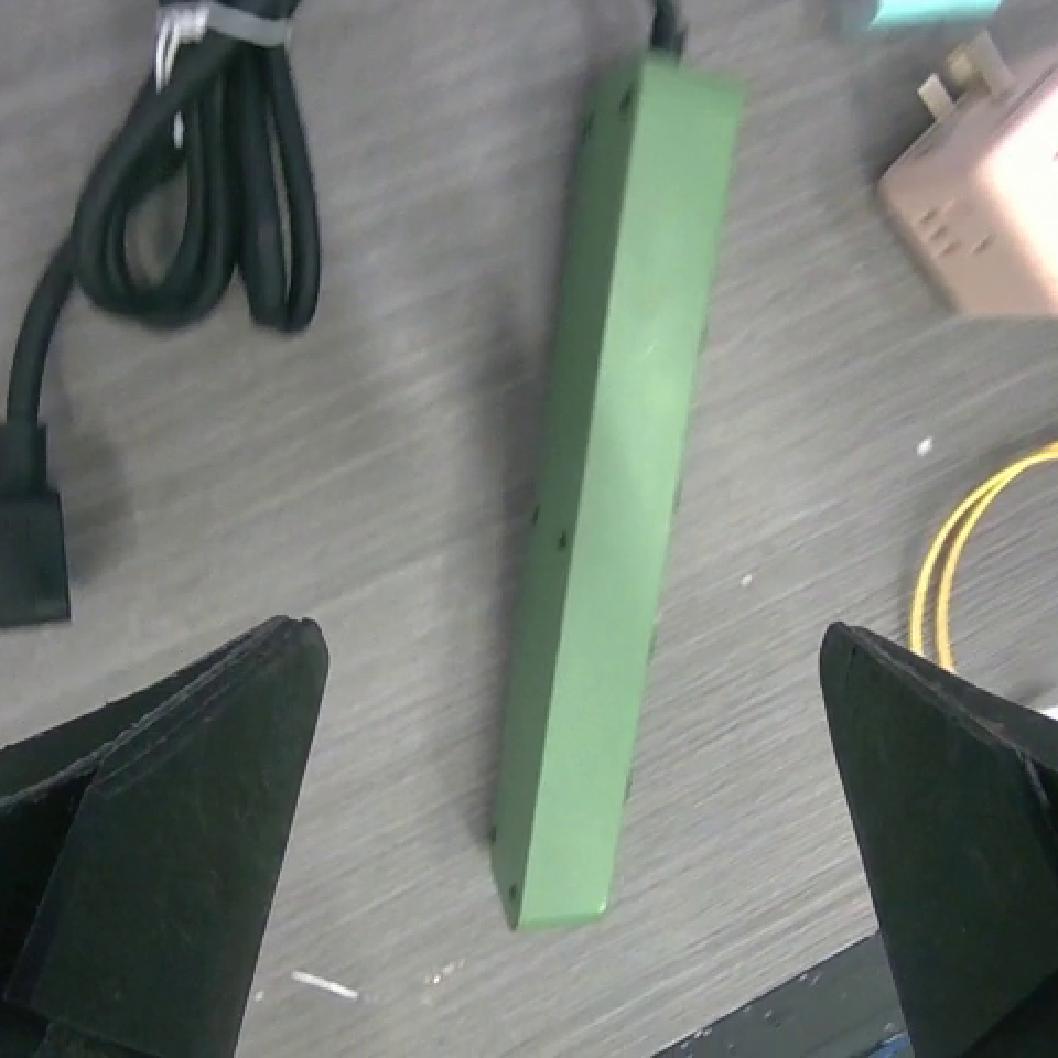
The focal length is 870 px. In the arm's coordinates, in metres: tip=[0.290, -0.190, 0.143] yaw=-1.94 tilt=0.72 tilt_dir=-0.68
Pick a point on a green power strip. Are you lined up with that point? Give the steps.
Green power strip: pixel (664, 120)
Spot straight below the gripper: (468, 515)
Offset right in the picture ≈ 0.043 m
Offset up in the picture ≈ 0.106 m
Picture right, in the arm's axes = (cos(yaw), sin(yaw)) = (cos(-1.94), sin(-1.94)) = (-0.361, -0.933)
Picture up, in the arm's axes = (-sin(yaw), cos(yaw)) = (0.933, -0.361)
Move = offset right × picture right + offset up × picture up = 0.043 × (-0.361, -0.933) + 0.106 × (0.933, -0.361) = (0.083, -0.078) m
New position = tip + move = (0.290, -0.190) + (0.083, -0.078) = (0.373, -0.268) m
Distance to move = √(0.083² + (-0.078)²) = 0.114 m
Lined up (within 0.02 m)? 0.114 ≥ 0.02, so no
